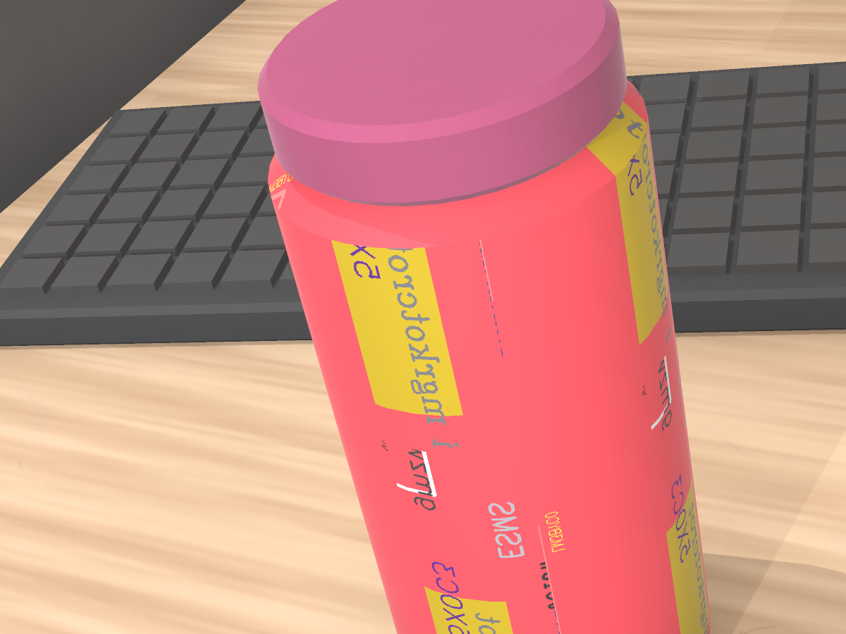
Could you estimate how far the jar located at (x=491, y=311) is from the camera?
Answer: 0.26 metres
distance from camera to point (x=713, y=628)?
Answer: 0.35 metres
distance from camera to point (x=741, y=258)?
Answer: 0.43 metres
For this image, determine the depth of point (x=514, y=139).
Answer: 0.25 metres
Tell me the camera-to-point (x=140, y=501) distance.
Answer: 0.42 metres
